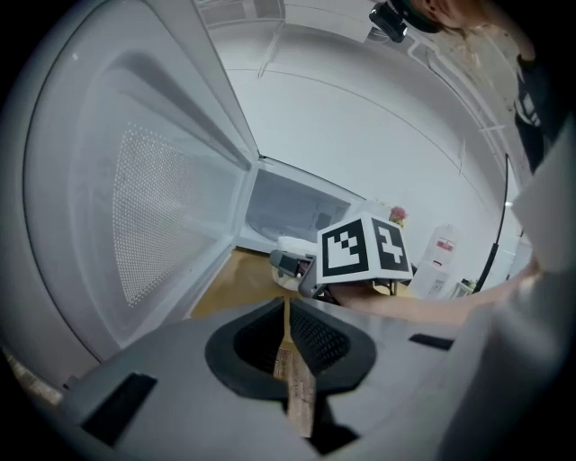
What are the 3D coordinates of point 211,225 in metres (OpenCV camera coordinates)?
(-0.114, -0.008, 0.189)

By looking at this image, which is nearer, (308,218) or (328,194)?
(328,194)

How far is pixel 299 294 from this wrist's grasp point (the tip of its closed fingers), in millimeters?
184

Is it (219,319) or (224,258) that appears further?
(224,258)

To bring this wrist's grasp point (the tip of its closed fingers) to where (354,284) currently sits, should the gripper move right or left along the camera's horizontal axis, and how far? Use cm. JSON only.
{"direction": "right", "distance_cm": 6.8}

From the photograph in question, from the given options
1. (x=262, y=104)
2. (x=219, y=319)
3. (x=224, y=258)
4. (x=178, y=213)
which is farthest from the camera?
(x=262, y=104)

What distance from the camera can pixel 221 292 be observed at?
21.0cm

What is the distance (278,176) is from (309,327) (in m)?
0.322

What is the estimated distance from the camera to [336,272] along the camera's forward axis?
0.126m

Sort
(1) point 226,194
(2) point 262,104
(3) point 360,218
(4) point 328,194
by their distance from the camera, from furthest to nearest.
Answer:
(2) point 262,104
(4) point 328,194
(1) point 226,194
(3) point 360,218

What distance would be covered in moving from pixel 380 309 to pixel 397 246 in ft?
0.217

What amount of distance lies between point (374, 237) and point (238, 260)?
29.3cm

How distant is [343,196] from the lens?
36.9cm

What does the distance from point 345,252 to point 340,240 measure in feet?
0.046

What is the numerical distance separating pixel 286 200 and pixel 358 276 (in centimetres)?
52.5

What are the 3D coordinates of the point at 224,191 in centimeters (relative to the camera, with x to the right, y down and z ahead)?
(-9.8, -6.1, 19.5)

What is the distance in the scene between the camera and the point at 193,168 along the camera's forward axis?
0.313ft

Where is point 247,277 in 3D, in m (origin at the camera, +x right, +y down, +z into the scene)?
(-0.086, 0.099, 0.272)

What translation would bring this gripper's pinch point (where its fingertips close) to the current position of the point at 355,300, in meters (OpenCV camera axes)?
(0.065, 0.023, 0.021)

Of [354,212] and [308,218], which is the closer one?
[354,212]

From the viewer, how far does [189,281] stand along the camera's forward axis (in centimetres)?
13.8

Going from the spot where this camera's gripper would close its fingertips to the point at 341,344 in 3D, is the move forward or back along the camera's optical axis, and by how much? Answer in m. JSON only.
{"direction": "back", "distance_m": 0.055}

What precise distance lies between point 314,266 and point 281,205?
468 millimetres

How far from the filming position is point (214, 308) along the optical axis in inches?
6.86

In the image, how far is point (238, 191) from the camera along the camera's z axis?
265mm

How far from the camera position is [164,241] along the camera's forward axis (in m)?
0.084

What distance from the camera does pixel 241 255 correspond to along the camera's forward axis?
0.341 m
